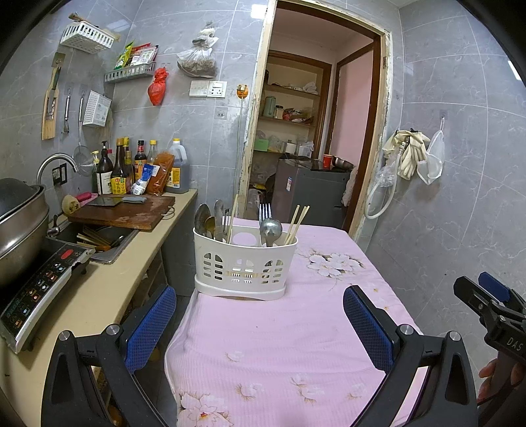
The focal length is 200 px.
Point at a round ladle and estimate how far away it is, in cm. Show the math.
Position in the image: (271, 229)
Endpoints: (260, 232), (282, 232)
Size in the image = 282 − 260 = 22 px
Physical size ≈ 4.3 cm
Depth = focal length × physical size / size in the image = 200 × 4.3 / 22 = 39.1 cm
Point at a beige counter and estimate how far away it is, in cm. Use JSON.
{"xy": [98, 289], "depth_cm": 29.8}
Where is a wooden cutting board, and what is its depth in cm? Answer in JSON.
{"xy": [125, 213], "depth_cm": 54.9}
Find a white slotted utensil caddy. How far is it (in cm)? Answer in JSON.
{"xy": [245, 266], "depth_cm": 34.6}
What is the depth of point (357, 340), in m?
0.30
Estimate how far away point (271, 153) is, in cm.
210.5
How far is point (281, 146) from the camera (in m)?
2.10
